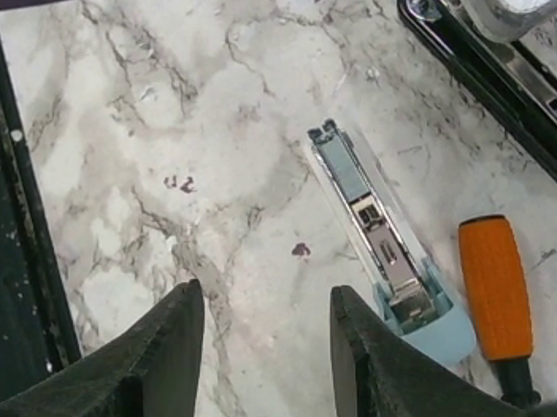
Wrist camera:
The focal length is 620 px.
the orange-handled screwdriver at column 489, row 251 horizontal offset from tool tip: 96 mm right
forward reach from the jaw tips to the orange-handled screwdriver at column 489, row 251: 86 mm
